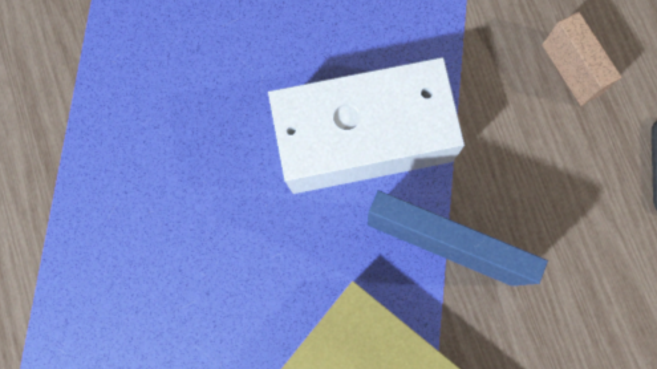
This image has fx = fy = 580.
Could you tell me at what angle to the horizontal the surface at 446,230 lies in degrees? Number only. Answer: 0
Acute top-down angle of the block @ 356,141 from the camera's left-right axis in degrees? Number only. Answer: 11
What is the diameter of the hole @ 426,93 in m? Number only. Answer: 0.008
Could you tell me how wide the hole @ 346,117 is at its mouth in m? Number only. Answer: 0.018
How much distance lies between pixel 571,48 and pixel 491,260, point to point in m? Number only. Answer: 0.166
